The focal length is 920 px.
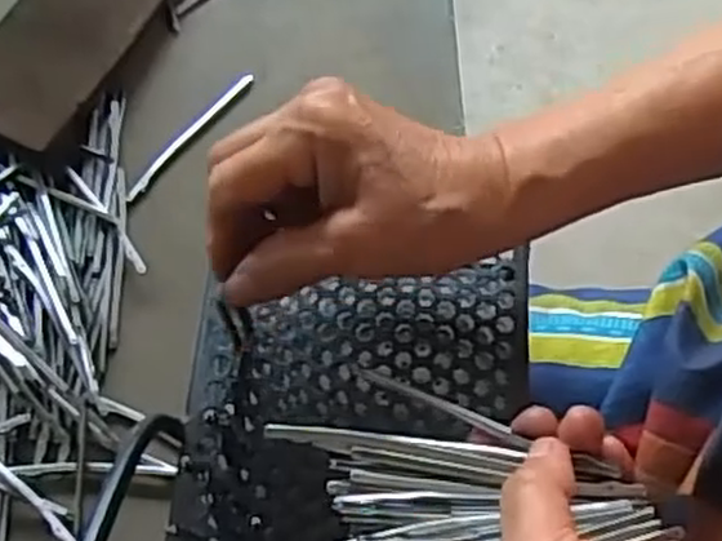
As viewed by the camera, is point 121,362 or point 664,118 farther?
point 121,362

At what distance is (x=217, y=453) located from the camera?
396 mm

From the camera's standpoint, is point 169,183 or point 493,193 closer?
point 493,193

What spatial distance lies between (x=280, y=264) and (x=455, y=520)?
111 millimetres

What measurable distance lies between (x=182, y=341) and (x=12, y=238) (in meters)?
0.109

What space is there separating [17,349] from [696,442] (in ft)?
1.123

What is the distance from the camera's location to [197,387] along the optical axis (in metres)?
0.405

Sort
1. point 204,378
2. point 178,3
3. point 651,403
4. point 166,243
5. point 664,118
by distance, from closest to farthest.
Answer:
1. point 664,118
2. point 204,378
3. point 651,403
4. point 166,243
5. point 178,3

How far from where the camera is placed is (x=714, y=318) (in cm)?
48.9

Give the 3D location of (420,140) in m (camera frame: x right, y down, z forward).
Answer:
(0.023, -0.049, 0.349)

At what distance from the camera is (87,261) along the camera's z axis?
0.512m

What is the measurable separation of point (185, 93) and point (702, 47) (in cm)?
31.7

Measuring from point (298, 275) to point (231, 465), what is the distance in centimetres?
10.0

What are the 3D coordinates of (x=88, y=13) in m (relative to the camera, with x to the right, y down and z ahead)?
(-0.166, -0.157, 0.565)

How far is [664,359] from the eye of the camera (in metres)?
0.457

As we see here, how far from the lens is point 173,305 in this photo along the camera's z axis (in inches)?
19.92

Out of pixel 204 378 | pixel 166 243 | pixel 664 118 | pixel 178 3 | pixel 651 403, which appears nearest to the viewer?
pixel 664 118

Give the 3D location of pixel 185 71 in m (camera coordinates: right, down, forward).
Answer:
(-0.107, -0.121, 0.563)

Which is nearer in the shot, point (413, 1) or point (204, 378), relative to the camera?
point (204, 378)

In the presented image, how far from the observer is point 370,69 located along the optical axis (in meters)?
0.564

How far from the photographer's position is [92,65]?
549 millimetres

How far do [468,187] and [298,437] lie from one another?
0.359 ft

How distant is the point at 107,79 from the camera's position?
0.543 m
